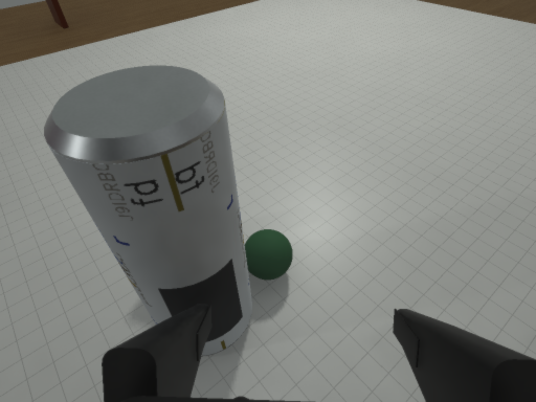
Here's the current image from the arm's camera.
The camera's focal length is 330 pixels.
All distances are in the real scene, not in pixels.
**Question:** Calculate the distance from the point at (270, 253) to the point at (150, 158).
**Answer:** 4.5 inches

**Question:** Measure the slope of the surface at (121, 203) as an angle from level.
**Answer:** 90°

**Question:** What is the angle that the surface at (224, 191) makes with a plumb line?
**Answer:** 0°

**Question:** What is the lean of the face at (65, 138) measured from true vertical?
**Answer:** 46°

